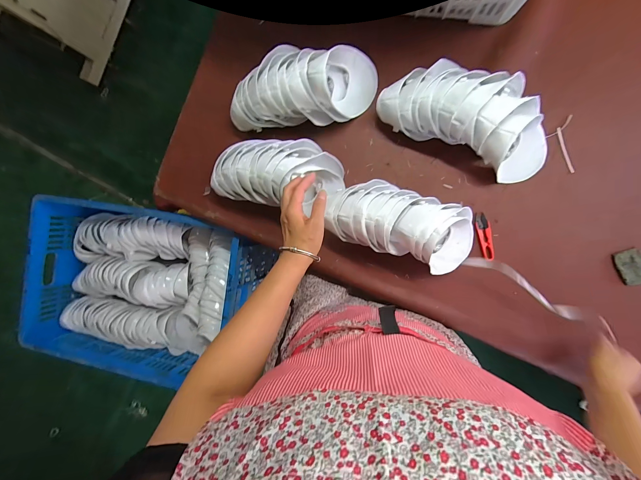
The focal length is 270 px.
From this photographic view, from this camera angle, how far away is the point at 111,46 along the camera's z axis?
4.588 ft

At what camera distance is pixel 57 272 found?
0.89 meters

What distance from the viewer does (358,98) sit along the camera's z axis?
23.65 inches

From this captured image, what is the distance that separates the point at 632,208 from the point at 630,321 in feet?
1.11

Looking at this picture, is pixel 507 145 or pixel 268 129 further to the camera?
pixel 268 129

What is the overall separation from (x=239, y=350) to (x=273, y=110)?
0.47m

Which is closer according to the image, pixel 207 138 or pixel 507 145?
pixel 507 145

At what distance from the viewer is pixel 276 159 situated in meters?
0.53

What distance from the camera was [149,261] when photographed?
90.1 centimetres

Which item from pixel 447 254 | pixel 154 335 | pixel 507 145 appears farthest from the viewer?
pixel 154 335

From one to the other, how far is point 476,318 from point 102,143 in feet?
6.43

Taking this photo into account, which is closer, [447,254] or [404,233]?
[404,233]

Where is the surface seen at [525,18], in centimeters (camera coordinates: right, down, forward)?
(40.9, -44.1, 54.0)

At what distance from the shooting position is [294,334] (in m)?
0.51

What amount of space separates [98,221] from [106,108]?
99.0 cm

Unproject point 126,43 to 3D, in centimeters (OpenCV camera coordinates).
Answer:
(-102.4, -103.8, 143.0)

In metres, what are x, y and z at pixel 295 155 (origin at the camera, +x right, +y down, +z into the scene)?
(-0.049, -0.167, 0.534)

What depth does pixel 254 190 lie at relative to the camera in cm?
56.4

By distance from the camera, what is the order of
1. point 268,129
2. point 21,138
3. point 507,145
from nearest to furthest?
point 507,145
point 268,129
point 21,138

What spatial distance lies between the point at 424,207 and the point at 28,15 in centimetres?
168.7

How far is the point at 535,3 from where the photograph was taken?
529 mm

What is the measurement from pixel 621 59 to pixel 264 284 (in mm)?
821

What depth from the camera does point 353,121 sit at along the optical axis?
0.62m
